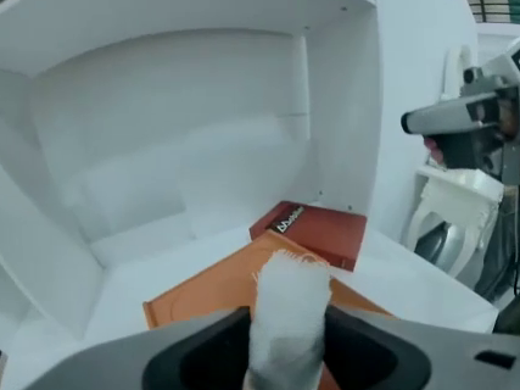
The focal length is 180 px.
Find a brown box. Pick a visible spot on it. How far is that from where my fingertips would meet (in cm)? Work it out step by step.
Where the fingertips would meet: pixel (299, 304), depth ≈ 11.0 cm
Brown box: pixel (326, 233), depth ≈ 41.2 cm
Forward = object depth - fingertip depth = 41.2 - 11.0 = 30.2 cm
Right of the fingertips ≈ 8.3 cm
Down from the fingertips ≈ -2.3 cm
Straight-line distance = sqrt(forward^2 + right^2 + down^2) = sqrt(30.2^2 + 8.3^2 + (-2.3)^2) = 31.4 cm
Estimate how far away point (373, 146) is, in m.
0.38
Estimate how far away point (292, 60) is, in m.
0.43
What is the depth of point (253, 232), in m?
0.44
